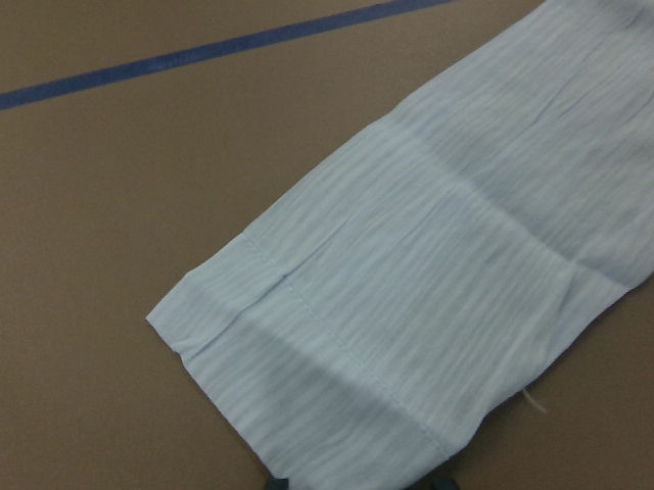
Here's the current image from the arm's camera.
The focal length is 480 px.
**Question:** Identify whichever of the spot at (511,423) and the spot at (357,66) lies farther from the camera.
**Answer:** The spot at (357,66)

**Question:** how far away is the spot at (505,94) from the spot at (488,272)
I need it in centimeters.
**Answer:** 9.4 cm

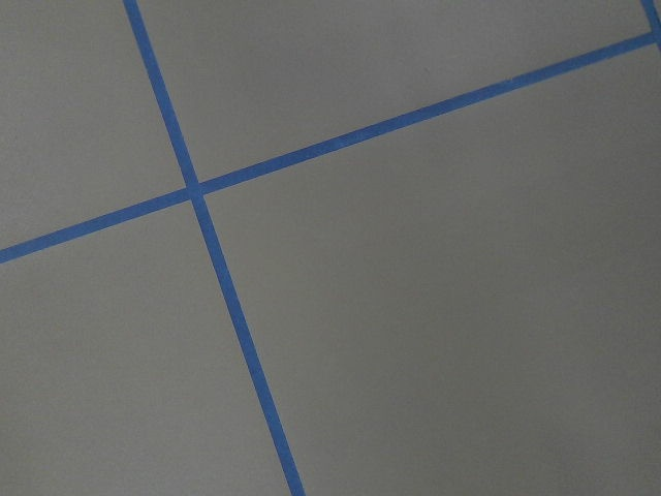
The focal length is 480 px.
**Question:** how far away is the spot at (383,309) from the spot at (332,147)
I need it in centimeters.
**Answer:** 13.4 cm

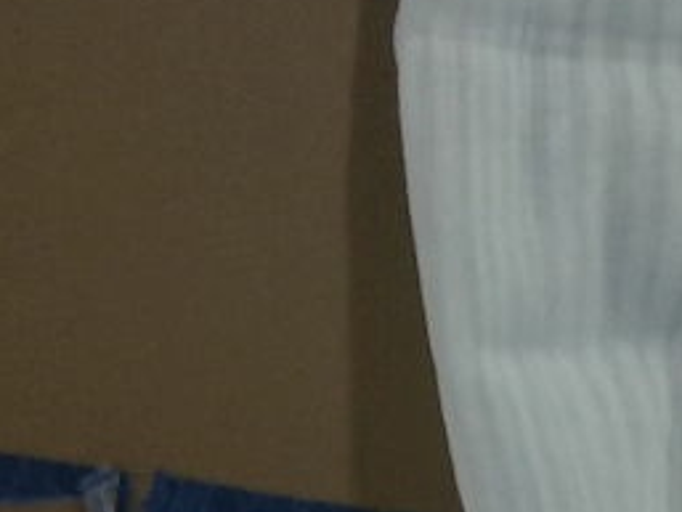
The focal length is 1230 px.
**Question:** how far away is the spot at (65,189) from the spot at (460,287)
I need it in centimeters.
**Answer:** 5.5 cm

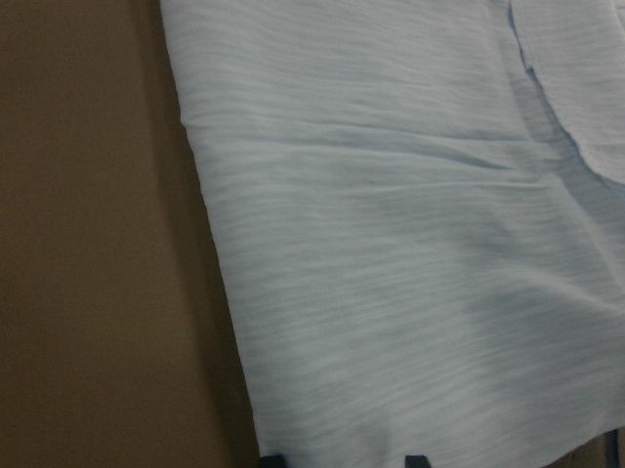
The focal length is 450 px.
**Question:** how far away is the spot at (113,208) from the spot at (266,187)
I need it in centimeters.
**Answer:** 5.2 cm

